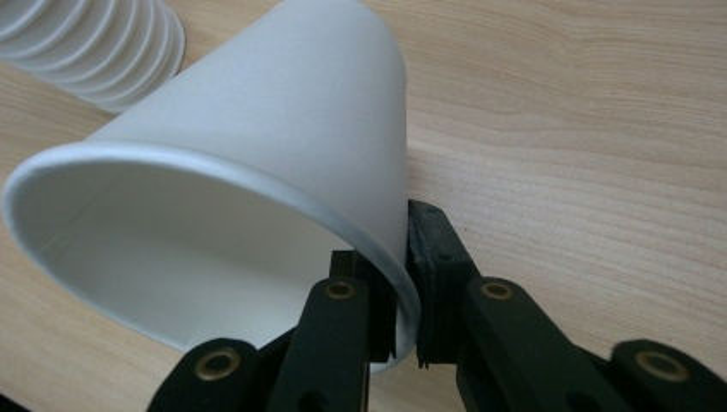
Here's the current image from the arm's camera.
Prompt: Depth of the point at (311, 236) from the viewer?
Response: around 16.2 centimeters

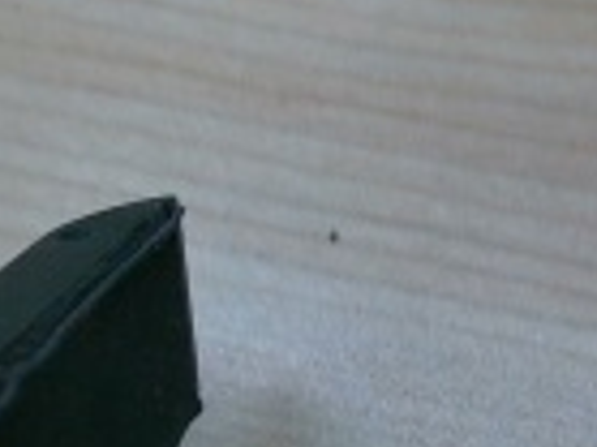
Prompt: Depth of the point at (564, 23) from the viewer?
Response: around 13.4 centimeters

